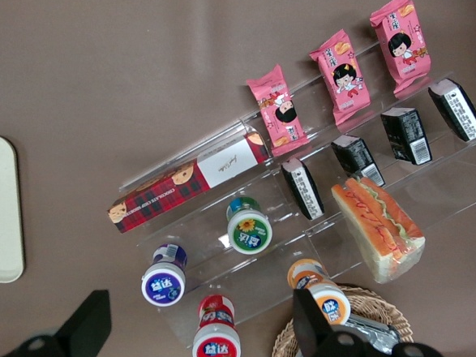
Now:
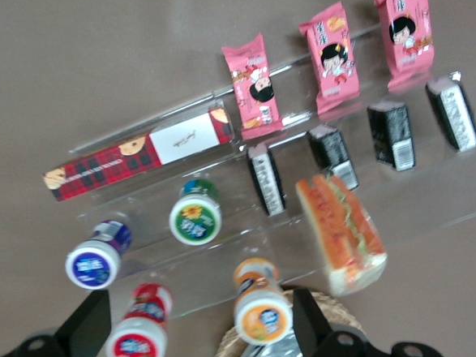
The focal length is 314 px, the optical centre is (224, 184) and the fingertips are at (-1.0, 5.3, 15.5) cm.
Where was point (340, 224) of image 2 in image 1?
[379, 217]
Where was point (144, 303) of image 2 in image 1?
[213, 311]
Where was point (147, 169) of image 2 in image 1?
[198, 194]
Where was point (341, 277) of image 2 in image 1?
[389, 262]
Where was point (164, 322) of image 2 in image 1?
[234, 326]
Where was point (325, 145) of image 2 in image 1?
[352, 152]
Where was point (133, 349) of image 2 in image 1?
[215, 351]
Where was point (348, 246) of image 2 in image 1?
[390, 235]
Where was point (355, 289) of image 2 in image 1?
[401, 271]
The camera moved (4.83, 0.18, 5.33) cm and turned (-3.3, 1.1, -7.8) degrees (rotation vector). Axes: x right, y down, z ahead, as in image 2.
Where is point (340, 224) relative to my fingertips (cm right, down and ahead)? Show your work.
In image 1: (379, 217)
Lens distortion: small
Without the rotation = (379, 217) rotated by (3.3, -1.1, 7.8) degrees = (366, 219)
Parallax in x = 366 − 340 = 26 px
Pixels from centre = 366 − 224 = 142 px
Depth = (focal length × move right − pixels from centre × move ahead) ÷ parallax = (314 × 4.83 − 142 × 5.33) ÷ 26 = (1516.62 − 756.86) ÷ 26 = 759.76 ÷ 26 = 29.2 cm
Right of the camera = (x − centre x) × depth ÷ focal length = (340 − 224) × 29.2 ÷ 314 = 10.8 cm
Down from the camera = (y − centre y) × depth ÷ focal length = (224 − 184) × 29.2 ÷ 314 = 3.7 cm
From the fingertips = (right, down, depth) − fingertips = (10.8, 3.7, 29.2) − (-1.0, 5.3, 15.5) = (11.8, -1.6, 13.7) cm
Would closing now pinch that exact spot? no
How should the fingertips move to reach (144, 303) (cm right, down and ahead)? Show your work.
In image 1: (213, 311)
Lens distortion: small
Without the rotation = (213, 311) rotated by (3.3, -1.1, 7.8) degrees = (192, 288)
Parallax in x = 192 − 144 = 48 px
Pixels from centre = 192 − 224 = -32 px
Depth = (focal length × move right − pixels from centre × move ahead) ÷ parallax = (314 × 4.83 − (-32) × 5.33) ÷ 48 = (1516.62 − (-170.56)) ÷ 48 = 1687.18 ÷ 48 = 35.1 cm
Right of the camera = (x − centre x) × depth ÷ focal length = (144 − 224) × 35.1 ÷ 314 = -8.9 cm
Down from the camera = (y − centre y) × depth ÷ focal length = (303 − 184) × 35.1 ÷ 314 = 13.3 cm
From the fingertips = (right, down, depth) − fingertips = (-8.9, 13.3, 35.1) − (-1.0, 5.3, 15.5) = (-7.9, 8.0, 19.6) cm
Would closing now pinch that exact spot? no
